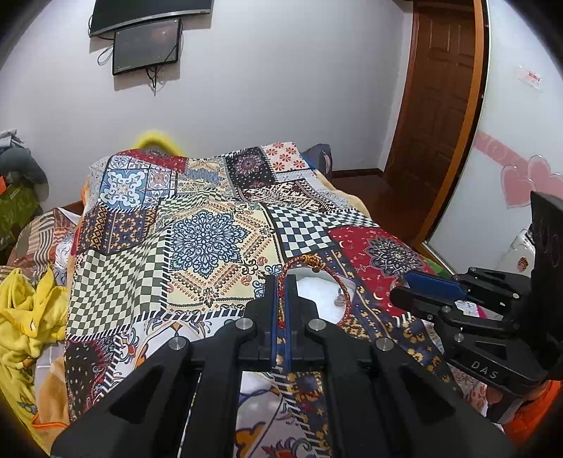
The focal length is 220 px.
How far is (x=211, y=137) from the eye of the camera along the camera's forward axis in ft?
4.107

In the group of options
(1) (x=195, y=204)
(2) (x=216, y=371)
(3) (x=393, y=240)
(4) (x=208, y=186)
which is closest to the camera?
(2) (x=216, y=371)

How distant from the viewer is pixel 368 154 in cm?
193.7

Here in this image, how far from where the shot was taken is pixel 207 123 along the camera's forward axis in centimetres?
117.8

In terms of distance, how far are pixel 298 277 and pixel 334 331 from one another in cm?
20.5

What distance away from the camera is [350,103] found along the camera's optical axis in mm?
1492

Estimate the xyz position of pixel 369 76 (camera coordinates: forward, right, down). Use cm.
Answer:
(137.4, 73.6, -125.4)

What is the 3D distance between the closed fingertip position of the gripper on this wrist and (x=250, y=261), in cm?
17.8

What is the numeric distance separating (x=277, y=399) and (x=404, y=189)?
213.3cm

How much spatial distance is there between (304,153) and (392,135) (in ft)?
3.442

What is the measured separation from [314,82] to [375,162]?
1.137 metres

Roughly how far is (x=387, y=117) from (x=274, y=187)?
178.9 centimetres

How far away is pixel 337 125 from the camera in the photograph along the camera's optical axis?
1.581m

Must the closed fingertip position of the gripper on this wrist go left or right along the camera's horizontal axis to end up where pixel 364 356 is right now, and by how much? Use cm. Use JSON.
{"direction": "right", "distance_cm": 2.9}

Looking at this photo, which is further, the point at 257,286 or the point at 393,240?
the point at 393,240

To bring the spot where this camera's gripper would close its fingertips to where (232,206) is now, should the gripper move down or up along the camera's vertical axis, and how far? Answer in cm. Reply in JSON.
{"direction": "up", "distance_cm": 7.2}

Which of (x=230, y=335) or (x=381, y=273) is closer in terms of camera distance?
(x=230, y=335)

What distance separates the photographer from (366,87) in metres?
1.435

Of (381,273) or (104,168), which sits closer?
(381,273)

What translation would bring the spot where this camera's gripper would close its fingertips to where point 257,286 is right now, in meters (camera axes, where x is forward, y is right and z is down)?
(0.147, -0.032, 0.043)

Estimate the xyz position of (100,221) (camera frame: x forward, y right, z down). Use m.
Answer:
(0.345, -0.392, -0.012)

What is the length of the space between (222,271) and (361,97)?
1.820 meters

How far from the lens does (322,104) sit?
1.411 metres

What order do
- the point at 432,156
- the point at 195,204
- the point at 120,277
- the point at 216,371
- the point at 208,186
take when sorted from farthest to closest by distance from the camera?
the point at 432,156 > the point at 208,186 > the point at 195,204 > the point at 120,277 > the point at 216,371

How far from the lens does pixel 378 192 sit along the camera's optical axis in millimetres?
1863

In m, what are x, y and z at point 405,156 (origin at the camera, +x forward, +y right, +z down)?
(1.726, 1.168, -0.669)

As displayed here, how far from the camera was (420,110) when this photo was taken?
1.409 metres
